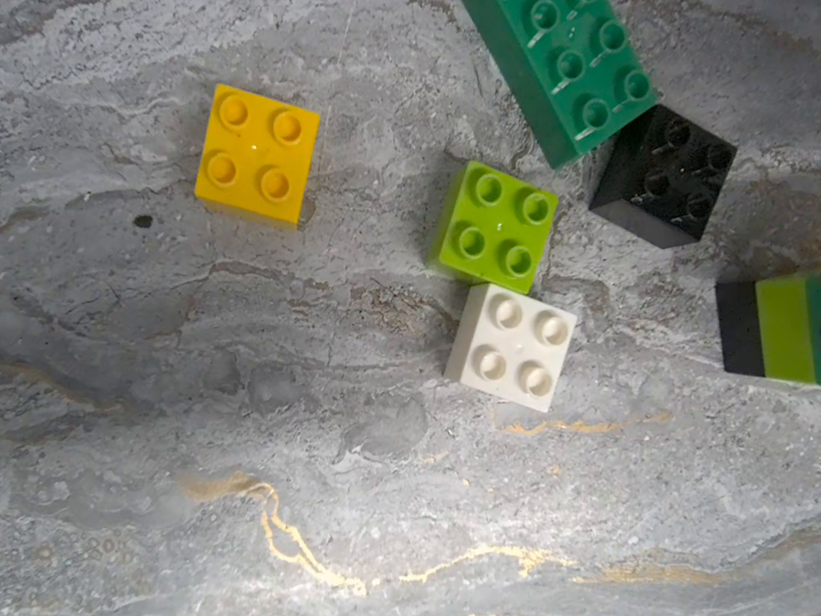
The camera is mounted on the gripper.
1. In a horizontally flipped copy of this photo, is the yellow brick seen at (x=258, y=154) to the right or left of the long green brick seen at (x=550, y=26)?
right
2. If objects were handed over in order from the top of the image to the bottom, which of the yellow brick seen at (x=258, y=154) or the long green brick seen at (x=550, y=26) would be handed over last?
the yellow brick
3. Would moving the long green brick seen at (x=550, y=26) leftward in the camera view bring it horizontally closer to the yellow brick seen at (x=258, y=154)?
yes
